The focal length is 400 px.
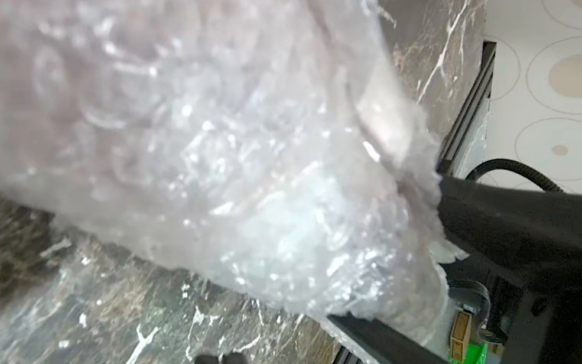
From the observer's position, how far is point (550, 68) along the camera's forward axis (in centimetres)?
58.3

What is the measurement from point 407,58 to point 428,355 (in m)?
0.223

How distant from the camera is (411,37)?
0.982ft

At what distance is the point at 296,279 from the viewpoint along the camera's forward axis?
0.336 feet

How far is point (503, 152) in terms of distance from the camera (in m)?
0.699

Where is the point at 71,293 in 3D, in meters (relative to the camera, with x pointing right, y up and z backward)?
(-0.062, -0.030, -0.106)

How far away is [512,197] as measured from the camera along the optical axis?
13.7cm

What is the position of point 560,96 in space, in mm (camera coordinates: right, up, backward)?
(350, 111, -602)

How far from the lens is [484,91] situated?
23.21 inches

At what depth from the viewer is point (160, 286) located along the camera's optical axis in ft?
0.449

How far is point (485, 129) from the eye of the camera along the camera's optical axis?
2.111 ft

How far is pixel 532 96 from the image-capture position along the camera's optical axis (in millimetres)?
619

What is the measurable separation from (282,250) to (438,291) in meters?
0.072

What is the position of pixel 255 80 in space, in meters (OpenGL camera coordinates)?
(-0.007, 0.017, -0.069)

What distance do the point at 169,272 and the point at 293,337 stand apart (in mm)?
125

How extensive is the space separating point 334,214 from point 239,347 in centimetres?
12.2
